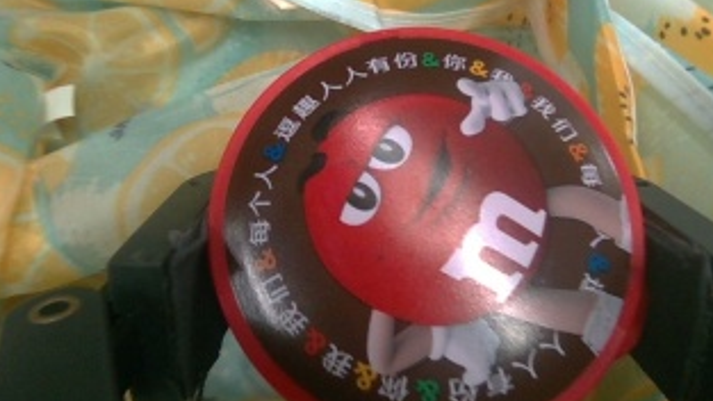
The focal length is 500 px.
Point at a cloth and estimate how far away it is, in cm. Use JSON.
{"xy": [99, 17], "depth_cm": 14.1}
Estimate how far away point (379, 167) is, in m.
0.06
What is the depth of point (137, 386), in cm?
6.7
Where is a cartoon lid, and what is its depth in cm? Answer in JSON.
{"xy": [427, 235], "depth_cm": 6.0}
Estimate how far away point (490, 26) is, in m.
0.13
